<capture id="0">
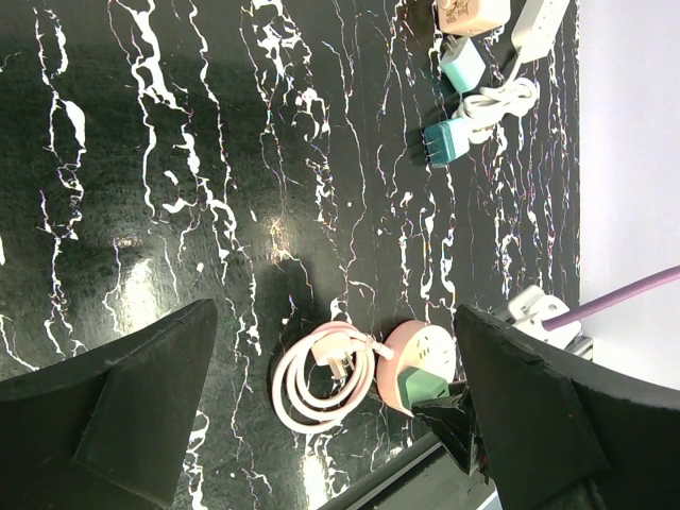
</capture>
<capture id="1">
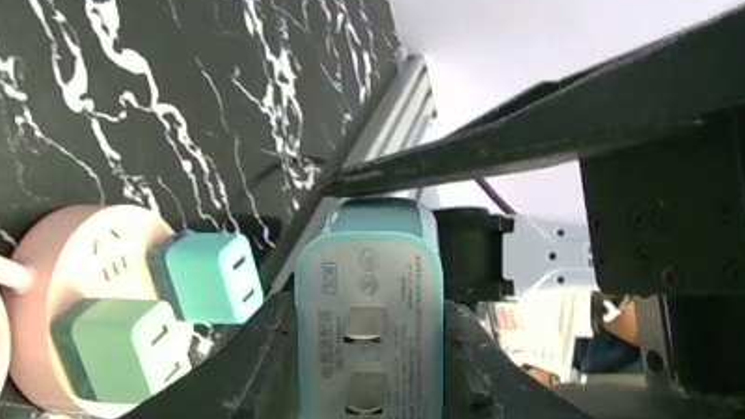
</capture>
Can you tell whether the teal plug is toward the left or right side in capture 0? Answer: Right.
